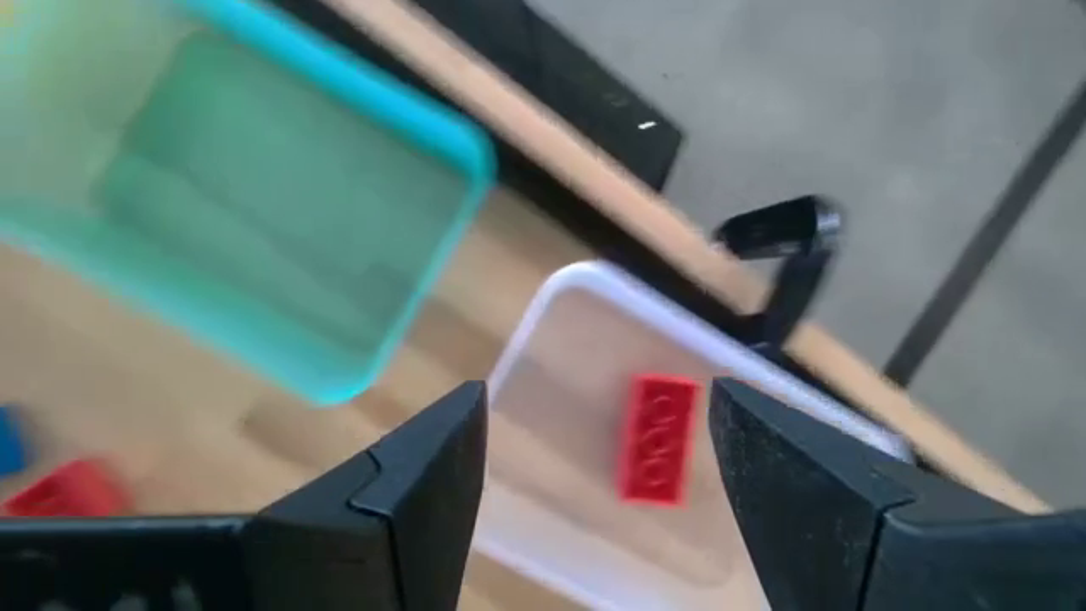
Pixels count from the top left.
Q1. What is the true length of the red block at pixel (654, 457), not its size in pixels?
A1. 2.8 inches.

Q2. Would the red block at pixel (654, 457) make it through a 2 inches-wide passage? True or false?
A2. True.

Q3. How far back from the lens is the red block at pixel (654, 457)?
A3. 11.6 inches.

